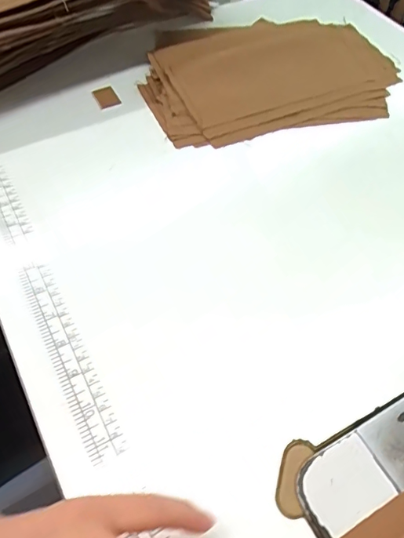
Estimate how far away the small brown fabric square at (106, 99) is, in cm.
46.2
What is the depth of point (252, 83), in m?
0.47
